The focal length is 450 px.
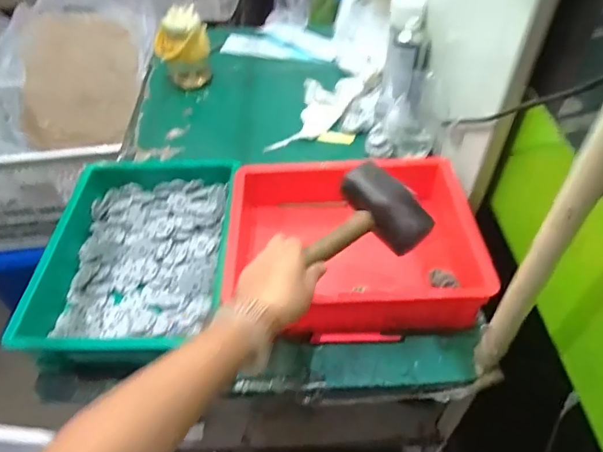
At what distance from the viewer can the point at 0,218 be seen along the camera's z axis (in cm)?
117.7

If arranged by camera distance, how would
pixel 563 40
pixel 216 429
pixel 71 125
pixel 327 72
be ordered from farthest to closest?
pixel 71 125 → pixel 327 72 → pixel 216 429 → pixel 563 40

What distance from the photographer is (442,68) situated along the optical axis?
32.97 inches

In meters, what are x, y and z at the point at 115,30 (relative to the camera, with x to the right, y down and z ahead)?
(-0.593, -0.622, 1.405)

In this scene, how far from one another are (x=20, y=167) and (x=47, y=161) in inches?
2.51

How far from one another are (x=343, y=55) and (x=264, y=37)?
0.251m

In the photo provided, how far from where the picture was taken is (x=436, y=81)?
0.860 metres

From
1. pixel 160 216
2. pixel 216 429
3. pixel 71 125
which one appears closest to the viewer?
pixel 160 216

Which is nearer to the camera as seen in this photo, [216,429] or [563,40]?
[563,40]

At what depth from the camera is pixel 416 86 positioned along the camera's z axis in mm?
930

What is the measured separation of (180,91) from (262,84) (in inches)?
7.87

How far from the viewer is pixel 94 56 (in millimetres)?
1368

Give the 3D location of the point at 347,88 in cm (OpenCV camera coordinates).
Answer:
(10.2, -30.8, 100.9)

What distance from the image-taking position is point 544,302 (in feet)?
1.914

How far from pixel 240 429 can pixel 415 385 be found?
37.7cm

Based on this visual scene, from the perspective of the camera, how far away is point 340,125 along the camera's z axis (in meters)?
0.957

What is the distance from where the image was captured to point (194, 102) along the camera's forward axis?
1.066 m

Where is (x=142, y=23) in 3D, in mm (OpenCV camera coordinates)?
(-521, -664, 1446)

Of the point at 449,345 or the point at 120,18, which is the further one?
the point at 120,18

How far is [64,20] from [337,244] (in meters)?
1.286

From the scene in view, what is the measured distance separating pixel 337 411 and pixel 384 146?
504 mm

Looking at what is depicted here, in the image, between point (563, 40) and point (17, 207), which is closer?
point (563, 40)

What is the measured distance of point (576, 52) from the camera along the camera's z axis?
535 millimetres
